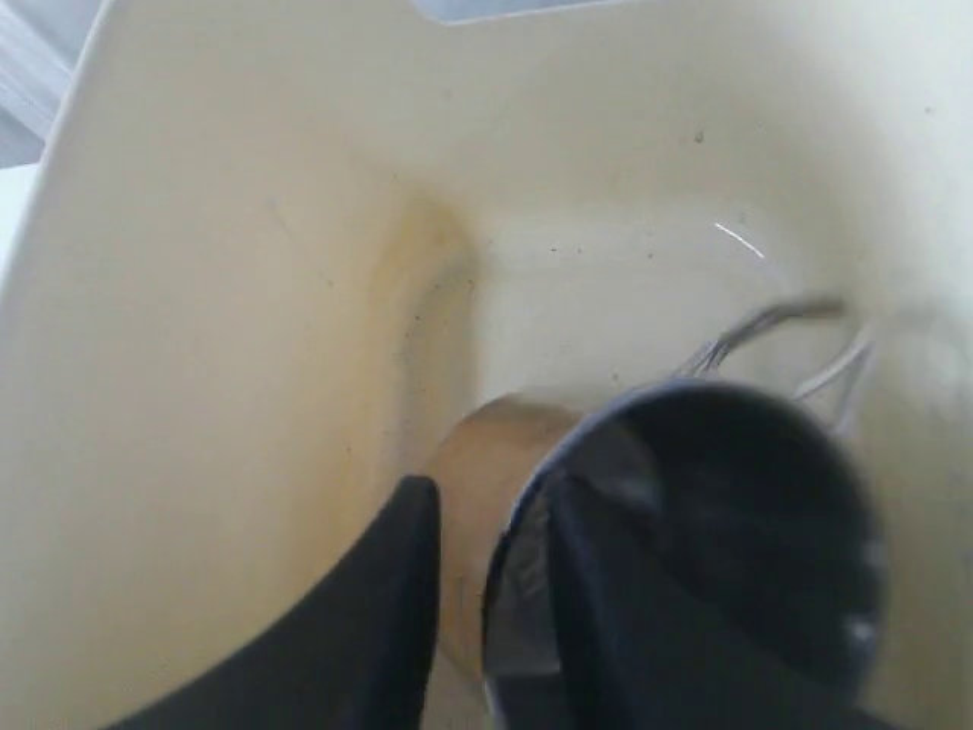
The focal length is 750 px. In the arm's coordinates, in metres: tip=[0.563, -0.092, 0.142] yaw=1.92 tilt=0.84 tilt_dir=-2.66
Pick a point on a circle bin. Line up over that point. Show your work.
Circle bin: at (323, 227)
Going straight down, the gripper lands at: (546, 618)
Offset right in the image ≈ -0.060 m
Offset up in the image ≈ 0.105 m
Image right, in the arm's axes = (cos(yaw), sin(yaw)) = (cos(1.92), sin(1.92)) = (-0.342, 0.940)
Image up, in the arm's axes = (-sin(yaw), cos(yaw)) = (-0.940, -0.342)
Move = offset right * image right + offset up * image up = -0.060 * (-0.342, 0.940) + 0.105 * (-0.940, -0.342) = (-0.078, -0.092) m
Target = tip + move = (0.563, -0.092) + (-0.078, -0.092) = (0.485, -0.184) m
Distance to move = sqrt((-0.078)^2 + (-0.092)^2) = 0.121 m
Already lined up (within 0.02 m)? 0.121 >= 0.02, so no
